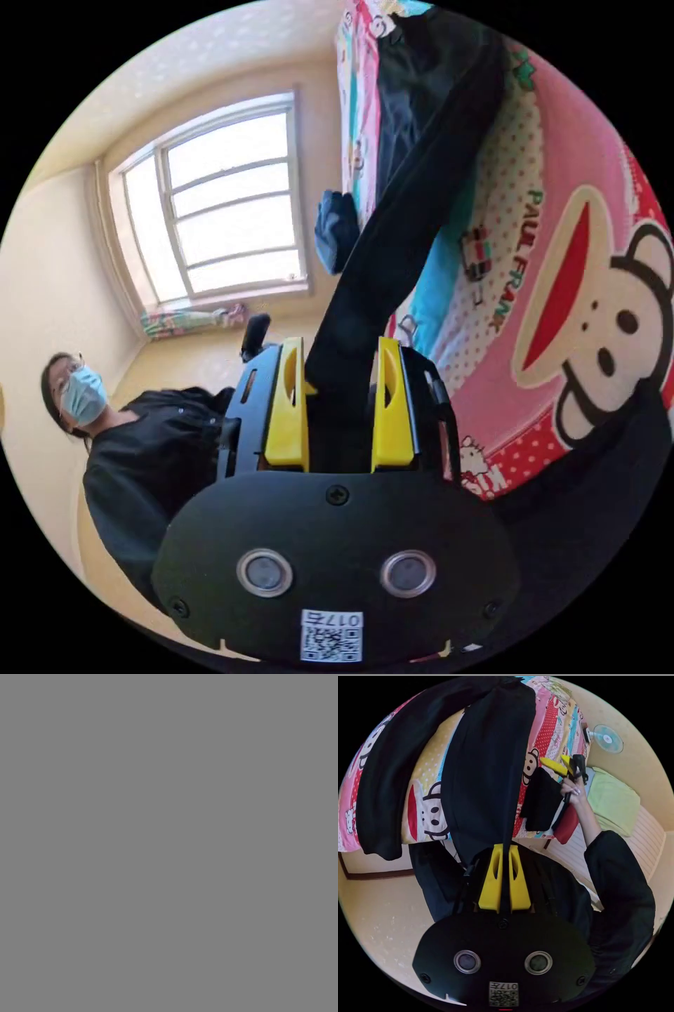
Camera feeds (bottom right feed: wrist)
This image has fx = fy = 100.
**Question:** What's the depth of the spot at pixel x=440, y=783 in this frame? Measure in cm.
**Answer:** Roughly 19.3 centimetres.

